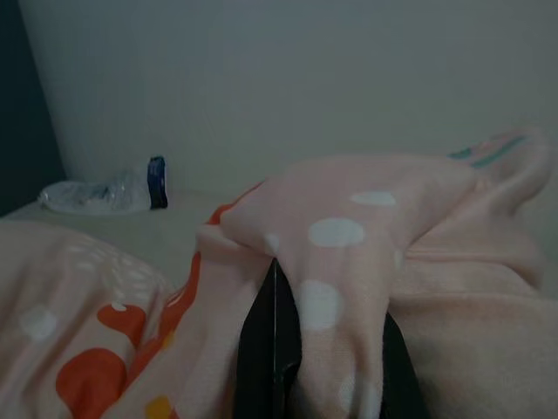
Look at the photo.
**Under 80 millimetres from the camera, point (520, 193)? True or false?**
false

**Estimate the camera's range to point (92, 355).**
The z-distance from the camera to point (92, 355) is 17.1 centimetres.

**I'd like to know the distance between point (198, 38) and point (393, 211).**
A straight line from point (198, 38) to point (393, 211) would be 85.0 centimetres long.

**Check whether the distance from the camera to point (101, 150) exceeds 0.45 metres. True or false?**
true

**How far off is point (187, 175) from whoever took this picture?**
Relative to the camera, point (187, 175) sits at a depth of 97.4 centimetres.

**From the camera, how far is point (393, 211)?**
Relative to the camera, point (393, 211) sits at a depth of 10.5 centimetres.

